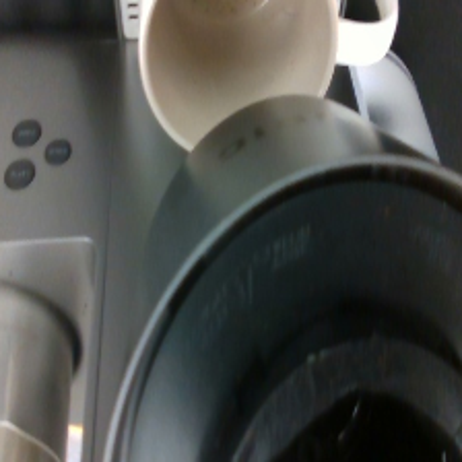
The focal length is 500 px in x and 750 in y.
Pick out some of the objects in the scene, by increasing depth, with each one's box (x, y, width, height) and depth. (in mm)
- metal cylinder: [0, 285, 72, 177], 280 mm
- gray device with buttons: [0, 37, 377, 425], 287 mm
- white mug: [138, 0, 260, 151], 301 mm

